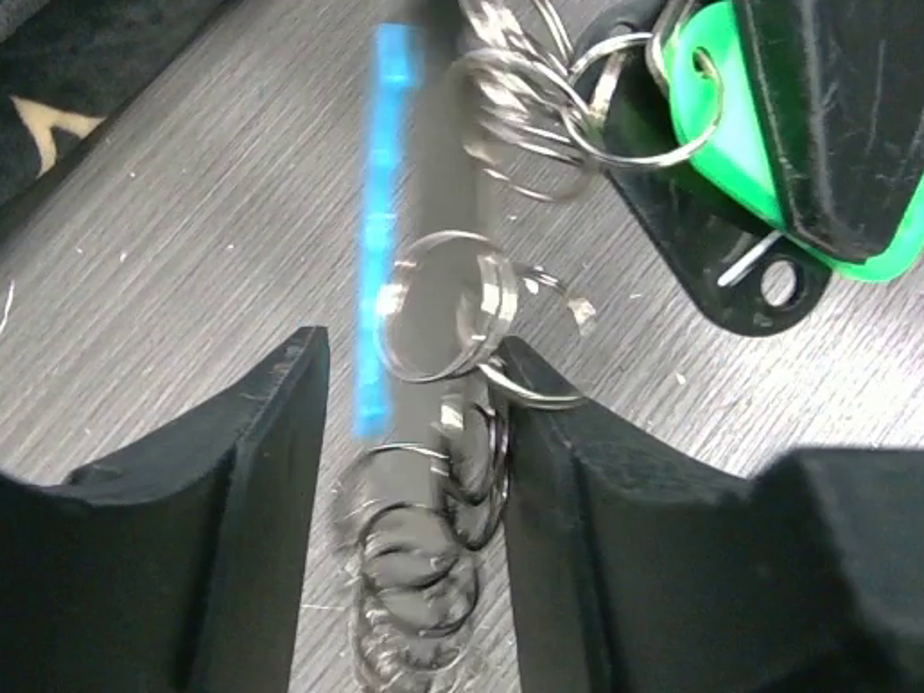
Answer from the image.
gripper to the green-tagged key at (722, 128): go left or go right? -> Confirmed: right.
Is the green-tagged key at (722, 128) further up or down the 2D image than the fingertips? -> The green-tagged key at (722, 128) is further up in the 2D image.
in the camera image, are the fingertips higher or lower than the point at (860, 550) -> In the camera image, the fingertips appear higher than the point at (860, 550).
